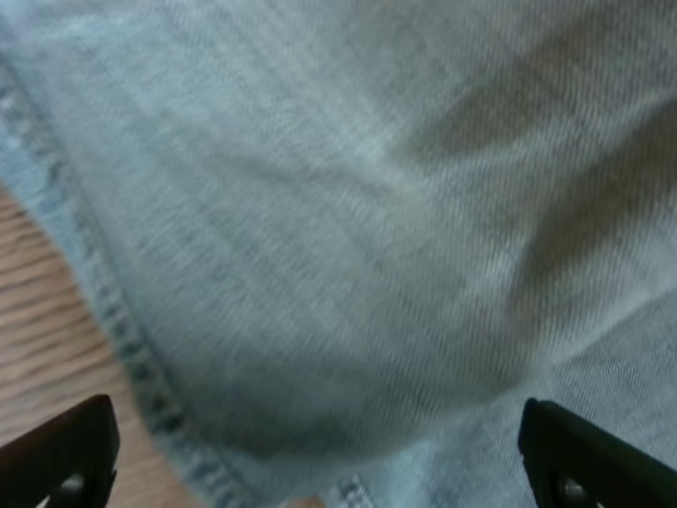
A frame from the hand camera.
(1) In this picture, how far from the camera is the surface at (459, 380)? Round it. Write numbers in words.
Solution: Thirteen centimetres.
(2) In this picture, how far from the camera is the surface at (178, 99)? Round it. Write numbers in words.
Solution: Ten centimetres.
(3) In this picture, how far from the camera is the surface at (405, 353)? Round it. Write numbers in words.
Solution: Thirteen centimetres.
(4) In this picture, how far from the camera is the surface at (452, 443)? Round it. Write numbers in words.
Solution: Thirteen centimetres.
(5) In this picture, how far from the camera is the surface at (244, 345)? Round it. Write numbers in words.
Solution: Twelve centimetres.
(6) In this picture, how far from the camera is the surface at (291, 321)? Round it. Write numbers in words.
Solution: Twelve centimetres.
